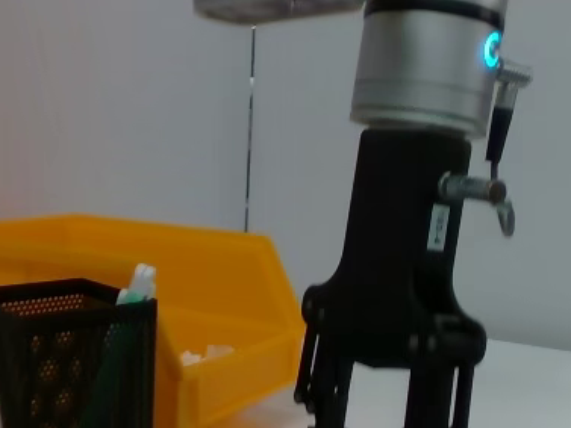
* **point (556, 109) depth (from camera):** 0.863m.
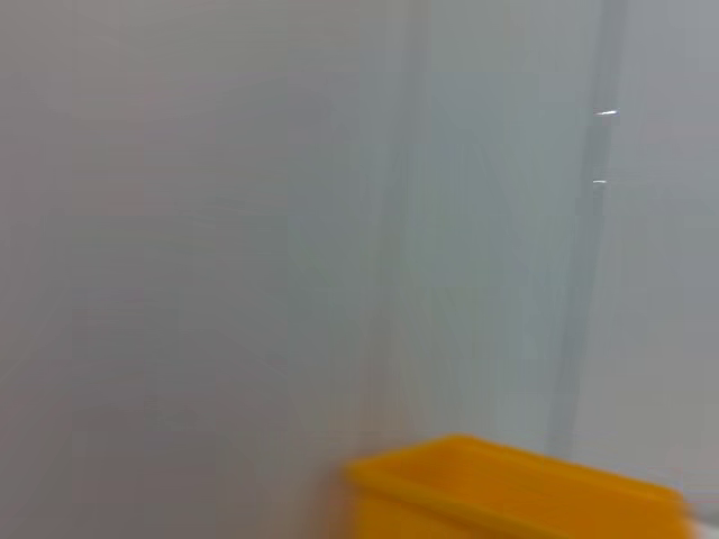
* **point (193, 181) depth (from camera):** 0.379m.
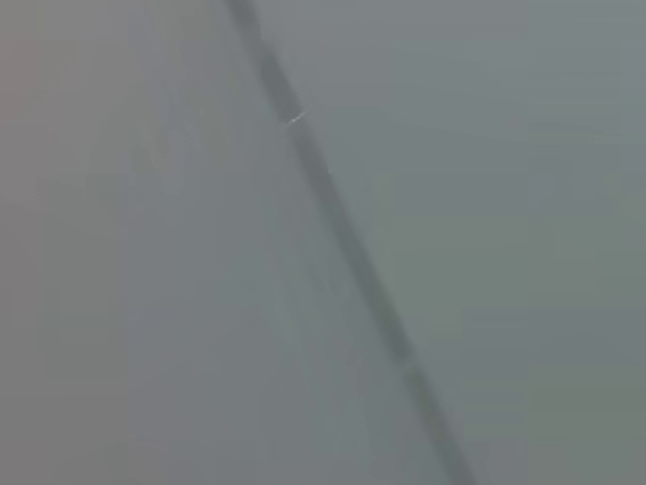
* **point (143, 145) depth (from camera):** 0.689m.
